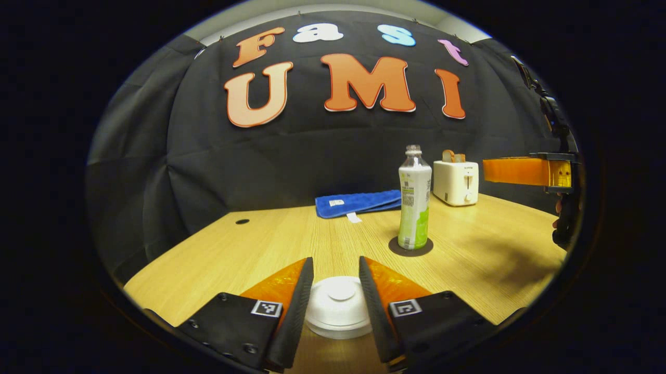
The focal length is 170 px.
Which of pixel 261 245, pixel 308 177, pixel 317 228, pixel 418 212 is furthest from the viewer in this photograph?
pixel 308 177

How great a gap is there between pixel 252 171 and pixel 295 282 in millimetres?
606

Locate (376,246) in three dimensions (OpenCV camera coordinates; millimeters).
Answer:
(91, 139, 326)

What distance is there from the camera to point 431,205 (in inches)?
19.83

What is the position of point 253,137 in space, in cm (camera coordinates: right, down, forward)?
(-30.9, -22.8, 55.9)

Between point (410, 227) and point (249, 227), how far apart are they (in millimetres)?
486

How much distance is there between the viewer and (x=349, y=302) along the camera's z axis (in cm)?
9.4

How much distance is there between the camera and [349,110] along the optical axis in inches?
21.36

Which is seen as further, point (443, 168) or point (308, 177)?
point (308, 177)

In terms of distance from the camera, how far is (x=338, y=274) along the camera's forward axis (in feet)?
0.815

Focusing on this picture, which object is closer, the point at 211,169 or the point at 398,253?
the point at 398,253

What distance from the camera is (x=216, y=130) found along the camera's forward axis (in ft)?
1.712

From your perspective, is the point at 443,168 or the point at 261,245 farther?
the point at 443,168

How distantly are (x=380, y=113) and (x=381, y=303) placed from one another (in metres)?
0.626

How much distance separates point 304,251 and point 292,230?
14.0 centimetres

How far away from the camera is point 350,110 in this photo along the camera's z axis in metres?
0.542

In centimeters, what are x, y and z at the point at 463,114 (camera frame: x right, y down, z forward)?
(56.5, -37.3, 48.1)

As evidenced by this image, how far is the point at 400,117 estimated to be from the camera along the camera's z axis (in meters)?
0.529

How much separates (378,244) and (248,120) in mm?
643

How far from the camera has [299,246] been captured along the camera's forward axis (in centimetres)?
36.7

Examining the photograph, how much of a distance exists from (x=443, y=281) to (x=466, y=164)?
427 millimetres

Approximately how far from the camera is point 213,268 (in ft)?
0.806

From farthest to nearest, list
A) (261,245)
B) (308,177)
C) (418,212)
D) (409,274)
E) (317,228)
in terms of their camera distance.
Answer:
(308,177) > (317,228) > (261,245) > (418,212) > (409,274)
